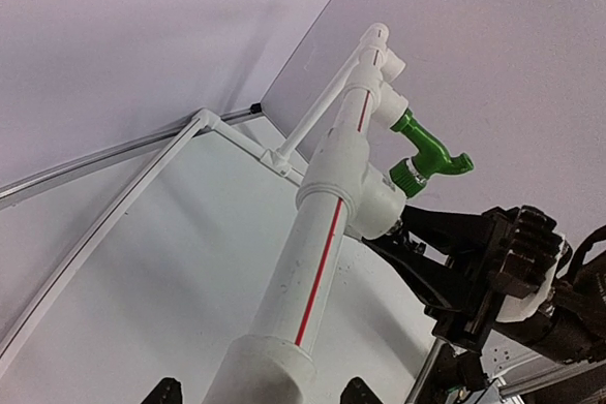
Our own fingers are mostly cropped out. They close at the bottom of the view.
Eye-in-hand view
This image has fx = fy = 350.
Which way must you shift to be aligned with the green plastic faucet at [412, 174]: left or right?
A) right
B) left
A
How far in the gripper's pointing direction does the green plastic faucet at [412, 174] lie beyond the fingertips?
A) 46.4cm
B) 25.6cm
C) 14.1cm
B
